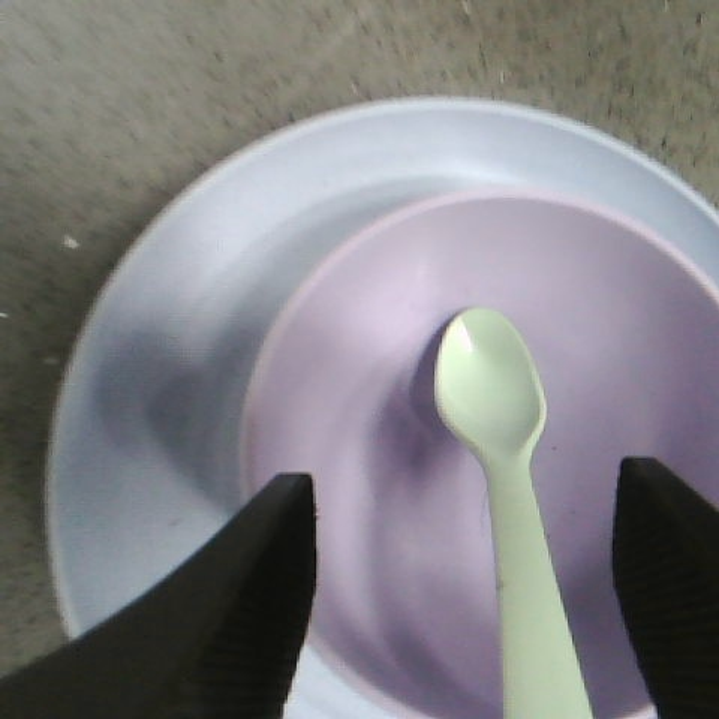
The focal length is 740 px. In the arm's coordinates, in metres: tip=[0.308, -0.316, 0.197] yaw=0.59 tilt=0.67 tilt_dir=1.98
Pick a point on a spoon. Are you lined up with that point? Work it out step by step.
Spoon: pixel (490, 400)
Spot straight below the gripper: (405, 529)
Offset right in the picture ≈ 0.022 m
Offset up in the picture ≈ 0.036 m
Picture right, in the arm's axes = (cos(yaw), sin(yaw)) = (cos(0.59), sin(0.59)) = (0.831, 0.556)
Picture up, in the arm's axes = (-sin(yaw), cos(yaw)) = (-0.556, 0.831)
Move = offset right × picture right + offset up × picture up = 0.022 × (0.831, 0.556) + 0.036 × (-0.556, 0.831) = (-0.002, 0.042) m
Goal = tip + move = (0.308, -0.316) + (-0.002, 0.042) = (0.306, -0.274) m
Length of the move = √((-0.002)² + 0.042²) = 0.042 m
Lined up (within 0.02 m)? 0.042 ≥ 0.02, so no
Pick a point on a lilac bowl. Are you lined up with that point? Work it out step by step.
Lilac bowl: pixel (650, 363)
Spot straight below the gripper: (405, 529)
Offset right in the picture ≈ 0.068 m
Offset up in the picture ≈ 0.047 m
Picture right, in the arm's axes = (cos(yaw), sin(yaw)) = (cos(0.59), sin(0.59)) = (0.831, 0.556)
Picture up, in the arm's axes = (-sin(yaw), cos(yaw)) = (-0.556, 0.831)
Move = offset right × picture right + offset up × picture up = 0.068 × (0.831, 0.556) + 0.047 × (-0.556, 0.831) = (0.030, 0.077) m
Goal = tip + move = (0.308, -0.316) + (0.030, 0.077) = (0.338, -0.239) m
Length of the move = √(0.030² + 0.077²) = 0.083 m
Lined up (within 0.02 m)? 0.083 ≥ 0.02, so no
